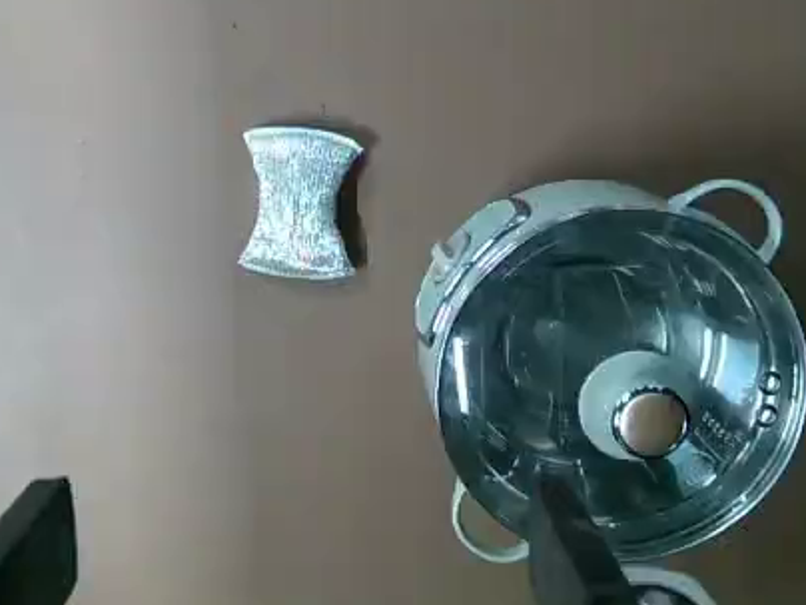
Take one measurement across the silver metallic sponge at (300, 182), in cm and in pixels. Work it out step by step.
Actual size ≈ 11.7 cm
Opposite edges: (294, 276), (304, 128)
Size in the image = √((304 − 294)² + (276 − 128)²) = 148 px
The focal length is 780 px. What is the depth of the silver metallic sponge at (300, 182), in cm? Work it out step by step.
Distance from the camera = focal length × actual size / size in the image = 780 × 11.7 / 148 = 61.7 cm
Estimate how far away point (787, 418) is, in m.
0.495
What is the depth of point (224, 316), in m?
0.639
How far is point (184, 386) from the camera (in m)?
0.649
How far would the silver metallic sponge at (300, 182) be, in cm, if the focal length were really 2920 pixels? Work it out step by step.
Distance from the camera = focal length × actual size / size in the image = 2920 × 11.7 / 148 = 230.8 cm
